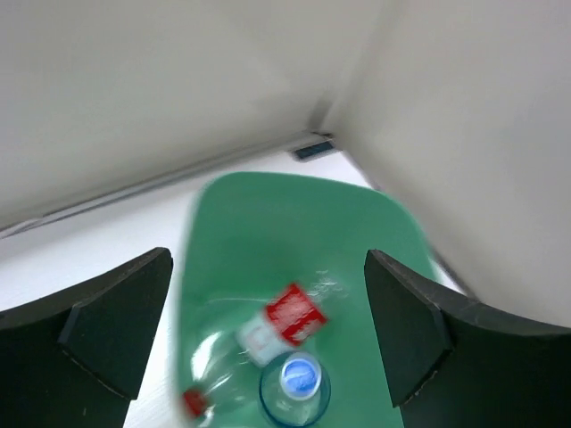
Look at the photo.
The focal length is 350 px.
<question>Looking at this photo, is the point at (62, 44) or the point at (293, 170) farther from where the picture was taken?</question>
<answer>the point at (293, 170)</answer>
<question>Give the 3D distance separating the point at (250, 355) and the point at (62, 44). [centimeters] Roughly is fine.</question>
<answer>38 centimetres</answer>
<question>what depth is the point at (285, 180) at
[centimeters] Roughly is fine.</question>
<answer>32 centimetres</answer>
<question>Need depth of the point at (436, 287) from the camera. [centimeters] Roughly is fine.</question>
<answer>10 centimetres</answer>
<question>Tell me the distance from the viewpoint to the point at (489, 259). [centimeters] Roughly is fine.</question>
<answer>63 centimetres</answer>
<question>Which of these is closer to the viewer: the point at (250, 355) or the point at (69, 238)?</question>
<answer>the point at (250, 355)</answer>
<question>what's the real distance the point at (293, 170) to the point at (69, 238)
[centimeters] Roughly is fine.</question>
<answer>39 centimetres</answer>
